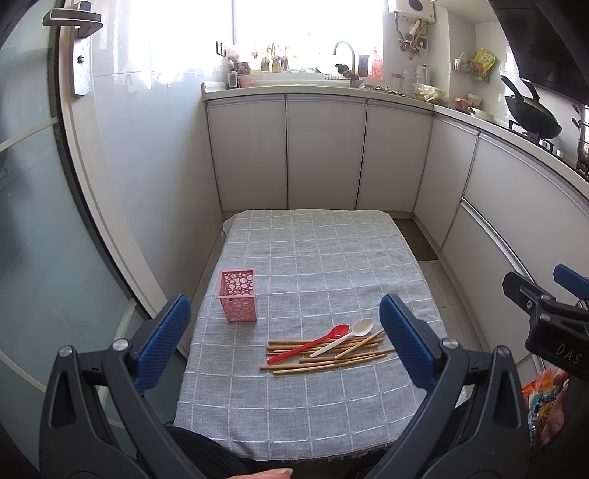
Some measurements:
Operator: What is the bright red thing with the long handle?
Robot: It is a red spoon.
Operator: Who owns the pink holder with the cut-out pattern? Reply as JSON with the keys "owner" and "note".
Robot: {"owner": null, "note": "The photo doesn't show who owns the pink holder."}
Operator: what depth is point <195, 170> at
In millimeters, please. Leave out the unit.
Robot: 906
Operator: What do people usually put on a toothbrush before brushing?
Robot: Toothpaste
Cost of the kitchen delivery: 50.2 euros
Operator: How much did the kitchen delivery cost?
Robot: 50.2 euros
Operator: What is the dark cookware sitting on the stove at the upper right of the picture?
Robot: A black wok or pan
